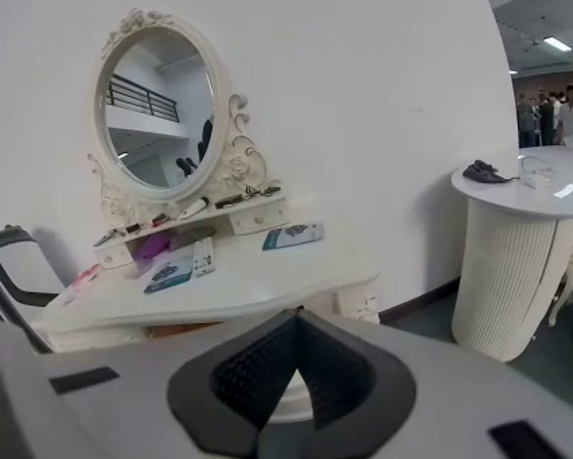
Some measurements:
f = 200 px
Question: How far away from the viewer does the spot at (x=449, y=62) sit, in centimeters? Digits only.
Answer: 54.7

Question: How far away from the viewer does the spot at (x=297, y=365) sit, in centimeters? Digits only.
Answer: 10.3

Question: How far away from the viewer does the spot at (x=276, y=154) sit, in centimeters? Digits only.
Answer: 63.6

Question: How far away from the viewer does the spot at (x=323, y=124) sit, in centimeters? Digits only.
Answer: 61.5

